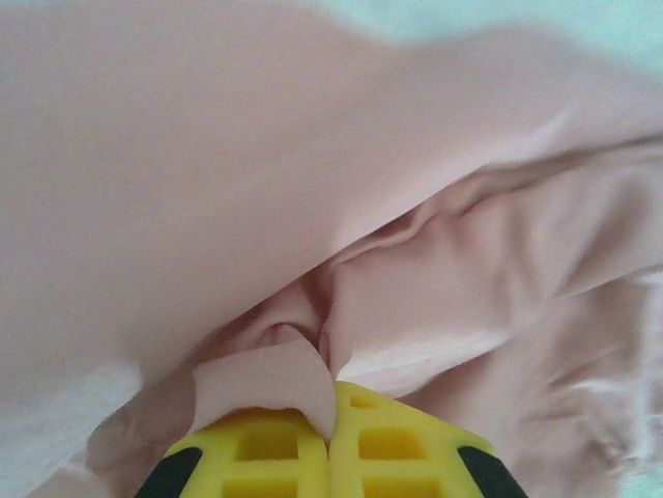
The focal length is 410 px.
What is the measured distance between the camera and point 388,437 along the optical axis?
0.071 meters

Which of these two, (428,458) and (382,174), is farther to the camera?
(382,174)

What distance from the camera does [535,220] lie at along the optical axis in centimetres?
15.4

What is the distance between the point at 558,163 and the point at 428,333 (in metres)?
0.095

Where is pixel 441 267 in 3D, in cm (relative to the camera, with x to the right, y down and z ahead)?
(4.0, 0.6, 14.1)

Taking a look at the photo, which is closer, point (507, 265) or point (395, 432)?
point (395, 432)

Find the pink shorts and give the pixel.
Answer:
(260, 379)

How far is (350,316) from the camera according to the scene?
126 millimetres

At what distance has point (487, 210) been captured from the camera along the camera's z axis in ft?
0.494

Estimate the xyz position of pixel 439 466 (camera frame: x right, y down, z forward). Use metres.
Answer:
(0.017, 0.031, 0.058)

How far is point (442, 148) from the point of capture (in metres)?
0.144

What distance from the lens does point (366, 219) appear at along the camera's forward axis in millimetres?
140

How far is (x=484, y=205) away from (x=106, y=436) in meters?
0.154

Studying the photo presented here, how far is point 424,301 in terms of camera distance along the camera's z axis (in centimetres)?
13.6

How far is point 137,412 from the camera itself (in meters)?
0.136

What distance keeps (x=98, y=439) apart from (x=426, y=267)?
0.405 ft

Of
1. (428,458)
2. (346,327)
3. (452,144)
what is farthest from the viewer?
(452,144)

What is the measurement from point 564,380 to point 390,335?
0.118m
